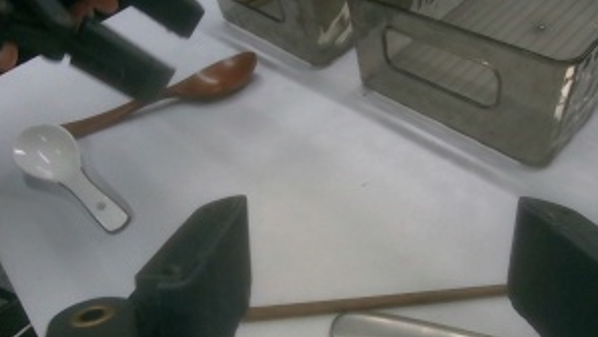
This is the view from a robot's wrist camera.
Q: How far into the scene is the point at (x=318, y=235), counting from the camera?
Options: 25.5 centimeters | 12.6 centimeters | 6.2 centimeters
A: 25.5 centimeters
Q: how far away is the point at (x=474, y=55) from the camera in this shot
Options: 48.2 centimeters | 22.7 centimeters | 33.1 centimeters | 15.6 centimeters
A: 22.7 centimeters
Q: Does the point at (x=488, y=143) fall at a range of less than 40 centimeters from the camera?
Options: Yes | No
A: Yes
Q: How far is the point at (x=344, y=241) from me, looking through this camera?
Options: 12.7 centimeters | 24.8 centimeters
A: 24.8 centimeters
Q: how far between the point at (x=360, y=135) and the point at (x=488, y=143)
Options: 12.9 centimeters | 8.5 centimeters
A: 8.5 centimeters
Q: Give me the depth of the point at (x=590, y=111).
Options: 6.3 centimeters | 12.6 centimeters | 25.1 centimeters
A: 25.1 centimeters
